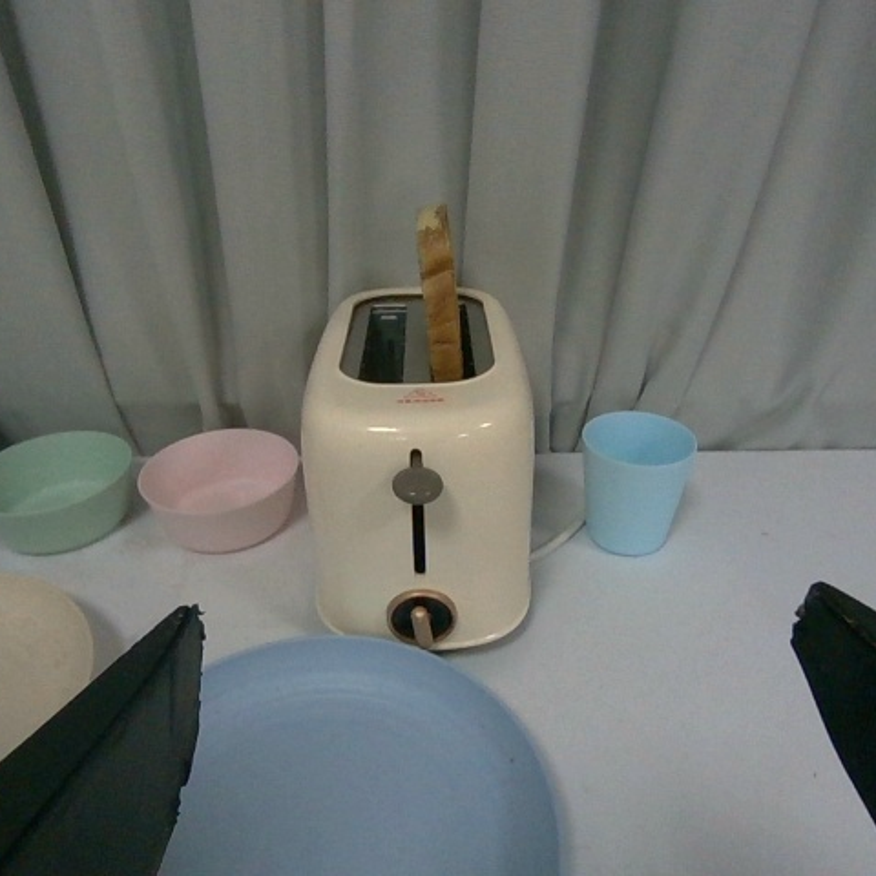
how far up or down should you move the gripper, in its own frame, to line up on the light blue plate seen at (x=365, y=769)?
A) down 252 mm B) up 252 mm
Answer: A) down 252 mm
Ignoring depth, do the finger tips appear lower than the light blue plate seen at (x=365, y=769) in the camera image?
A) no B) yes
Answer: A) no
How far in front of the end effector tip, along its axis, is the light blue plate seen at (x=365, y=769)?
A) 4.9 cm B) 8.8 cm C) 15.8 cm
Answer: C) 15.8 cm
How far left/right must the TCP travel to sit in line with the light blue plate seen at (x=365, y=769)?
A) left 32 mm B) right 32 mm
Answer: A) left 32 mm
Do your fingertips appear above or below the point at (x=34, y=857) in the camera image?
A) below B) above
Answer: B) above
